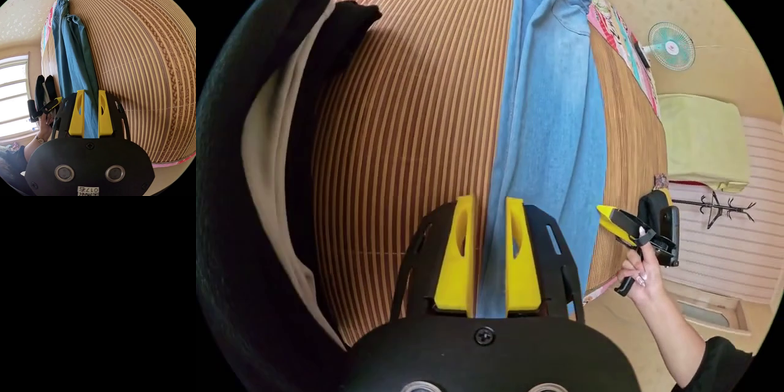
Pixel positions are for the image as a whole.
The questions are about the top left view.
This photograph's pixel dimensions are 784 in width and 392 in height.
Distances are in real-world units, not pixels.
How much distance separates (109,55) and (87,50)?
0.211 feet

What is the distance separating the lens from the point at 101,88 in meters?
0.169

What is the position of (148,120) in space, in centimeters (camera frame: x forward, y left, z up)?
(10.9, -9.5, -4.2)

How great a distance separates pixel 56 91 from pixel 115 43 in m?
0.448

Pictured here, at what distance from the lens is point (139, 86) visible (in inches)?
4.24

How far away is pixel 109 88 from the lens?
154 mm

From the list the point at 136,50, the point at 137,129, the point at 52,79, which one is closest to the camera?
the point at 136,50

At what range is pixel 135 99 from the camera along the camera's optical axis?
12.1cm

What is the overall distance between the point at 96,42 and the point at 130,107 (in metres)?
0.167

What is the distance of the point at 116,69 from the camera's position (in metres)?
0.130

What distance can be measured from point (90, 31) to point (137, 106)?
21.3 cm

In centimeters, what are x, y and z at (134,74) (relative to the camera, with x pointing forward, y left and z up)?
(10.9, -6.4, 4.0)

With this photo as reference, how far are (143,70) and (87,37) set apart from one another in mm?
171

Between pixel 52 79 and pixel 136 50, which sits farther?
pixel 52 79

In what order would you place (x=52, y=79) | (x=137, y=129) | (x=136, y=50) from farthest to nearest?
(x=52, y=79)
(x=137, y=129)
(x=136, y=50)

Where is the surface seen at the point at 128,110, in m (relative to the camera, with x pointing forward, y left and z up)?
(0.135, -0.062, -0.026)

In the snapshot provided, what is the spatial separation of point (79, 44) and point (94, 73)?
98mm

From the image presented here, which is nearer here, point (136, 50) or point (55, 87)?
point (136, 50)

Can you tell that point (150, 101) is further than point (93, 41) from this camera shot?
No

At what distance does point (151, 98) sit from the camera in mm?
99

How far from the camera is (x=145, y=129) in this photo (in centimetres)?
11.6

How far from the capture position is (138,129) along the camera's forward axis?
12.8 cm

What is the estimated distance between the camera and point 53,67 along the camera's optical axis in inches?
14.35
